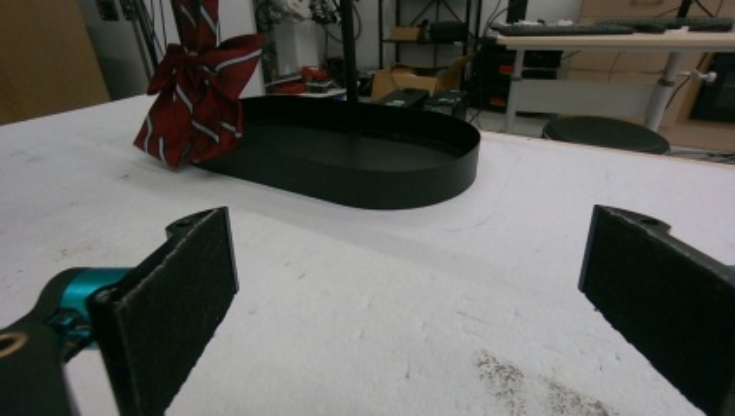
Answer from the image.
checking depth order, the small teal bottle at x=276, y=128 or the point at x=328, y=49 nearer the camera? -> not visible
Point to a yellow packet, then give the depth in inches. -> not in the image
